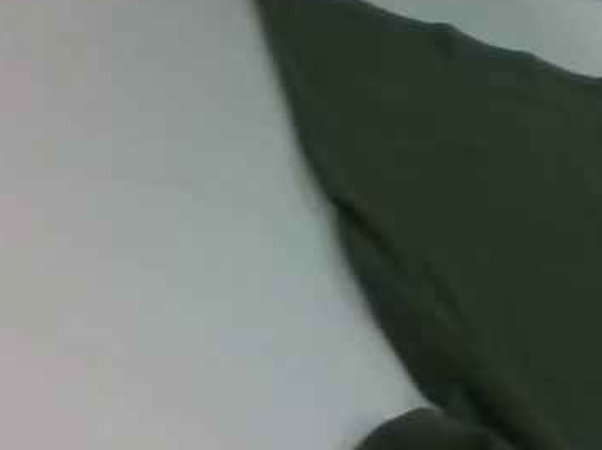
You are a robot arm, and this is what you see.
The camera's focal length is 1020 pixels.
If I'm looking through this camera, how far away is pixel x=478, y=299?
(A) 0.38 meters
(B) 0.60 meters
=> (A) 0.38 meters
If I'm looking through this camera, how far away is pixel x=275, y=385?
(A) 0.30 meters
(B) 0.45 meters
=> (A) 0.30 meters
If I'm looking through this camera, how far away is pixel x=383, y=58?
(A) 1.05 meters
(B) 1.88 meters
(C) 0.59 meters
=> (C) 0.59 meters
